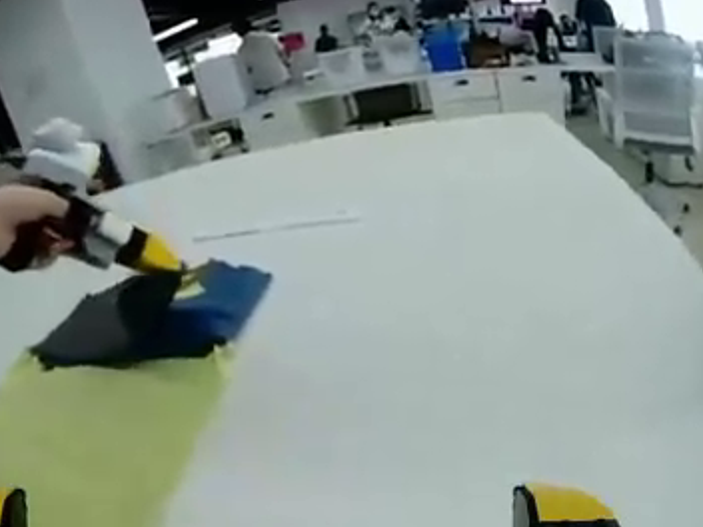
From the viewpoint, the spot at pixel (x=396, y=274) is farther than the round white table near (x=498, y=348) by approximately 0.13 meters.
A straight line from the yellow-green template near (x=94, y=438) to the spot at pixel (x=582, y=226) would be 0.60 meters long.
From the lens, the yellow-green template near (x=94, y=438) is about 0.32 meters away.
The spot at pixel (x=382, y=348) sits 0.37 meters from the camera.
